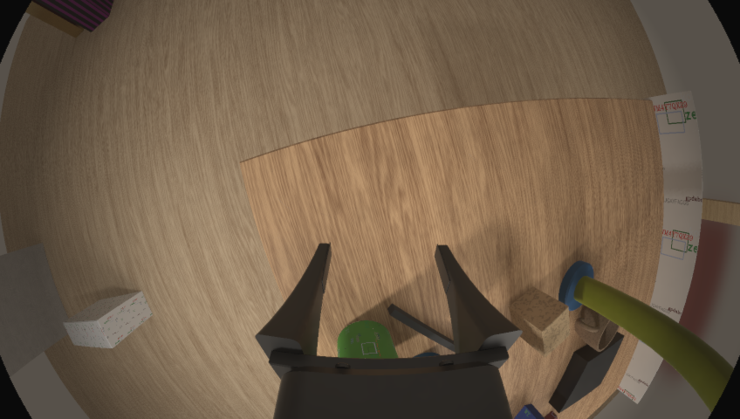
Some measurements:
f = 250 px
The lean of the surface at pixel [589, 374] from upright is 90 degrees.
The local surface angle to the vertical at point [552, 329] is 89 degrees.
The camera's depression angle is 80 degrees.
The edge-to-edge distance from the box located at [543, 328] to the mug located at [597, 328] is 10.1 cm.
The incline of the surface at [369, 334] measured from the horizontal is 90 degrees.
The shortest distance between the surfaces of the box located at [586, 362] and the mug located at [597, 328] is 5.1 cm.
